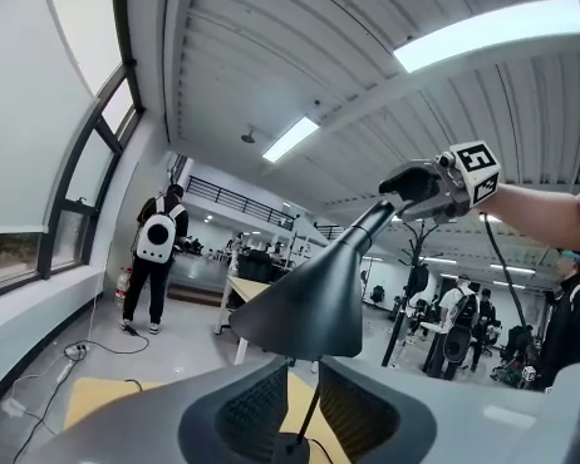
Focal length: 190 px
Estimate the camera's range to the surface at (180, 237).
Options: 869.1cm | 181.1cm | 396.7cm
181.1cm
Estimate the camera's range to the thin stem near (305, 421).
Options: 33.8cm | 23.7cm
23.7cm
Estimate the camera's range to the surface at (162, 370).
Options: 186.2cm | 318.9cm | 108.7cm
108.7cm
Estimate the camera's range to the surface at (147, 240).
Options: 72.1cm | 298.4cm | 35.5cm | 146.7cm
146.7cm
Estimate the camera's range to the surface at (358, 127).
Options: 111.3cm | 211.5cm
211.5cm
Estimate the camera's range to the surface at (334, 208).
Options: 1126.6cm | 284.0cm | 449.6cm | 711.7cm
449.6cm
